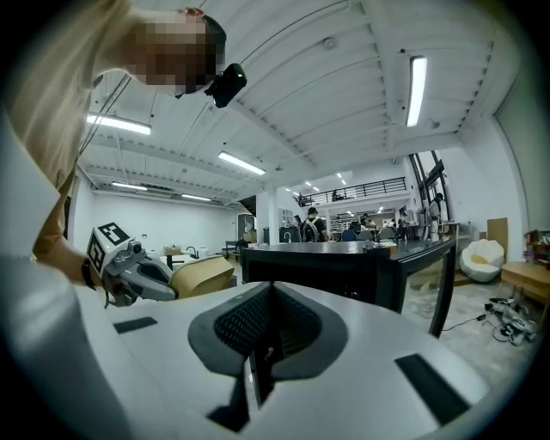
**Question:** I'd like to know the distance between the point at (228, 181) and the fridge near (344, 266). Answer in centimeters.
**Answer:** About 546.0 cm apart.

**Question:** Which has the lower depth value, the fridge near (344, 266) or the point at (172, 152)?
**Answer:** The fridge near (344, 266) is in front.

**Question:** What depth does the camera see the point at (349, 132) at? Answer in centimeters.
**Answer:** About 245.3 cm.

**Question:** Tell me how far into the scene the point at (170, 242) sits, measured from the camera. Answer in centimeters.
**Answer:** Depth: 524.4 cm.

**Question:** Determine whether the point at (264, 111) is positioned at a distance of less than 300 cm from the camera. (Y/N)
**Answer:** Y

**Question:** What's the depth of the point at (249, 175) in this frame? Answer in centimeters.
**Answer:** It's about 468.9 cm away.

